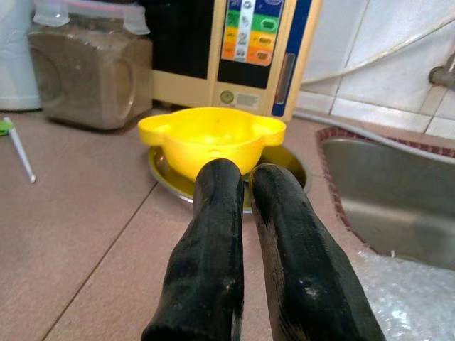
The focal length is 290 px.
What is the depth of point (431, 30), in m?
0.467
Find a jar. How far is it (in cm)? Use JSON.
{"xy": [90, 49], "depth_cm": 29.6}
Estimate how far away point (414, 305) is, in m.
0.164
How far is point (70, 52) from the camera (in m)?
0.301
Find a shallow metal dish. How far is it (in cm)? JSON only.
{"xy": [281, 153], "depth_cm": 33.1}
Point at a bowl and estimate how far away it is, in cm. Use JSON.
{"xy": [209, 131], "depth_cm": 32.8}
